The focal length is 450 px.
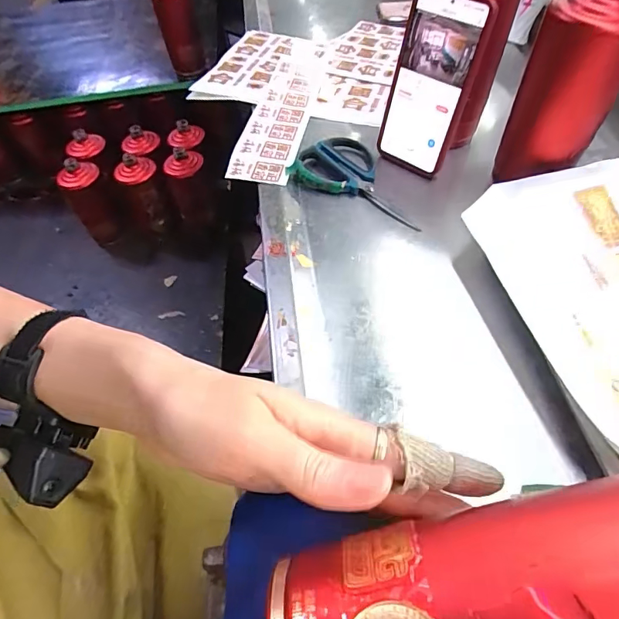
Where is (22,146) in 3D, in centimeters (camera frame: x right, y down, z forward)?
(-70.2, -39.9, 108.8)

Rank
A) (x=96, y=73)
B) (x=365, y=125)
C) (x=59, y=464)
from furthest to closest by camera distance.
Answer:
(x=96, y=73) > (x=365, y=125) > (x=59, y=464)

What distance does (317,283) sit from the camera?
0.412 meters

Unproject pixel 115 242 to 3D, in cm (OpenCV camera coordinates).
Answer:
(-43.6, -15.2, 100.9)

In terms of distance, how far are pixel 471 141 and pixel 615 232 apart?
0.202m

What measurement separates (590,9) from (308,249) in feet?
1.011

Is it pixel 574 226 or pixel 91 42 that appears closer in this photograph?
pixel 574 226

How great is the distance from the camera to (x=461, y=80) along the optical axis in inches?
16.76

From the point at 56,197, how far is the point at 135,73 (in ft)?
1.275

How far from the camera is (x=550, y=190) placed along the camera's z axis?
43.0cm

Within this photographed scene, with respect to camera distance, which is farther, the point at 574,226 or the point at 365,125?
the point at 365,125

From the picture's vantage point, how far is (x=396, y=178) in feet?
1.645

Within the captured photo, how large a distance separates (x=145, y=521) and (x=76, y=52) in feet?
4.488

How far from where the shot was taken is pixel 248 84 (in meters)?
0.615

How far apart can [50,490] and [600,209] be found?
1.590ft

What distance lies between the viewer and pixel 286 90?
2.001 ft

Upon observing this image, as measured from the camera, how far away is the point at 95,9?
133.5cm

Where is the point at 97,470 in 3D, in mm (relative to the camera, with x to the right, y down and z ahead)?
(-169, 128, 367)

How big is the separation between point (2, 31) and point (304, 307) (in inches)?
59.39

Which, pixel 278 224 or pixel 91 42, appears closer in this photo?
pixel 278 224

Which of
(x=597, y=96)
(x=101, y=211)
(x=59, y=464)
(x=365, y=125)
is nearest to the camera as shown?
(x=59, y=464)

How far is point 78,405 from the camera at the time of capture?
9.92 inches

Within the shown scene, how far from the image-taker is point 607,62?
14.74 inches
